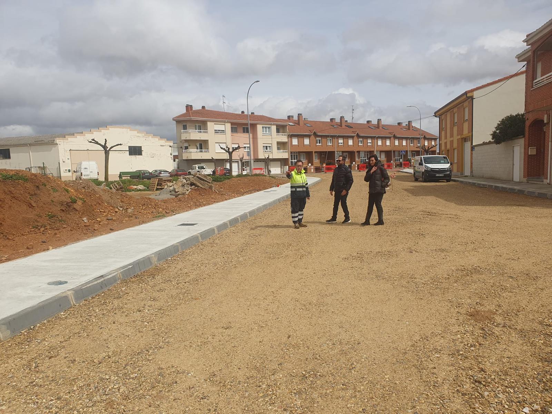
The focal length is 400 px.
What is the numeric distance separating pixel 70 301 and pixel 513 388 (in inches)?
173

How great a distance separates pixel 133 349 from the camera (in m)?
3.51

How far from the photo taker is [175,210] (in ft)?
45.5

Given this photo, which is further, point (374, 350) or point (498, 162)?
point (498, 162)

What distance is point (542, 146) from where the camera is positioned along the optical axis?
19.8 meters

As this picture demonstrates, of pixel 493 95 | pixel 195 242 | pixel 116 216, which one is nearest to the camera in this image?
pixel 195 242

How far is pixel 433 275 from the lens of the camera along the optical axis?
17.4 ft

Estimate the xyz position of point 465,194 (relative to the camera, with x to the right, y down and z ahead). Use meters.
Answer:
(8.09, -0.54, 17.09)

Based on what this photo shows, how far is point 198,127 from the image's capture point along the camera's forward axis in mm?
56594

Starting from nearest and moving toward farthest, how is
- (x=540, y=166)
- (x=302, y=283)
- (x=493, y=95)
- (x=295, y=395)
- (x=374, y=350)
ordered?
(x=295, y=395)
(x=374, y=350)
(x=302, y=283)
(x=540, y=166)
(x=493, y=95)

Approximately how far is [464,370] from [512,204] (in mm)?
11824

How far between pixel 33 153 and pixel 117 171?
30.9ft

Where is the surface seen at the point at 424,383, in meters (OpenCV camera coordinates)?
(1.04, 1.23, 2.80)

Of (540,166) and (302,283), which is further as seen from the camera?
(540,166)

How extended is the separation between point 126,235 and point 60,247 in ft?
4.57

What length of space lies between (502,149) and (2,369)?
2613 centimetres

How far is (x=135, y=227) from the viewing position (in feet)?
32.6

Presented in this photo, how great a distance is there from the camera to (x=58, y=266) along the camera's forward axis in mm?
5992

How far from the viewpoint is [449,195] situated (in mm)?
16766

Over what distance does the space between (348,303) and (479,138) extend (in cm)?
3078

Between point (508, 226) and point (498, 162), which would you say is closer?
point (508, 226)

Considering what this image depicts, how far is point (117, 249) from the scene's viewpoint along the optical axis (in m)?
7.16

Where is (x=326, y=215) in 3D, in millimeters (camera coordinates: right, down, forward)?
(1537, 246, 12180)
